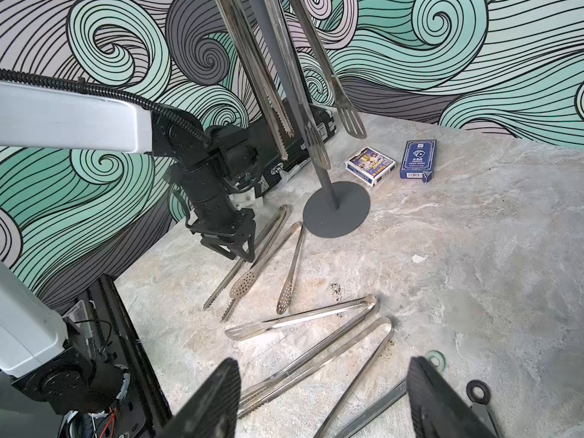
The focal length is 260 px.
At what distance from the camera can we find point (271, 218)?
0.589 metres

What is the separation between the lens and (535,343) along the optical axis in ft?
0.948

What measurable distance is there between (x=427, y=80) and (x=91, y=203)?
31.52 inches

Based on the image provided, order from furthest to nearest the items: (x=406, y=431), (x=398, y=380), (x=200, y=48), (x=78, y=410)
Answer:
(x=200, y=48) → (x=78, y=410) → (x=398, y=380) → (x=406, y=431)

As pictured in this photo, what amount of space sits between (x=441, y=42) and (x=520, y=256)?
1.313 feet

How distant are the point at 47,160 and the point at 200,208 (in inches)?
15.10

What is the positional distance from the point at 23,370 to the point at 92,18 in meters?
0.570

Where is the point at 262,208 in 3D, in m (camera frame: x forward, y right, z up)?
(0.639, -0.066, 0.023)

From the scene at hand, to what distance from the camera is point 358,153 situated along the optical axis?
1.952 feet

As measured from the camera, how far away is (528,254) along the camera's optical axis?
0.350m

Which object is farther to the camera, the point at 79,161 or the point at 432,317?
the point at 79,161

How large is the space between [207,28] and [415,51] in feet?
1.643

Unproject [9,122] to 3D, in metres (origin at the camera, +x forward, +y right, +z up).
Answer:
(0.279, -0.266, 0.084)

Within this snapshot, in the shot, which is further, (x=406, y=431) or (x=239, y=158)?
(x=239, y=158)

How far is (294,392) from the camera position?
1.200ft

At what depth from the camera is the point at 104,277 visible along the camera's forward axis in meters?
0.700

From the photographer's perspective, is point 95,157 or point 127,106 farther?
point 95,157

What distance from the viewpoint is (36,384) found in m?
0.362

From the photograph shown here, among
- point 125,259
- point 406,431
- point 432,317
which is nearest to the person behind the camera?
point 406,431

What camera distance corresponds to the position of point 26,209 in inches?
23.13

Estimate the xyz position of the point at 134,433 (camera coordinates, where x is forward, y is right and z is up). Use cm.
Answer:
(40.6, -22.6, -29.2)

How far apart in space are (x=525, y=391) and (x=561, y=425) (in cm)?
3.5

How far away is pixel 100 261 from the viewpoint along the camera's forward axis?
70.3 centimetres
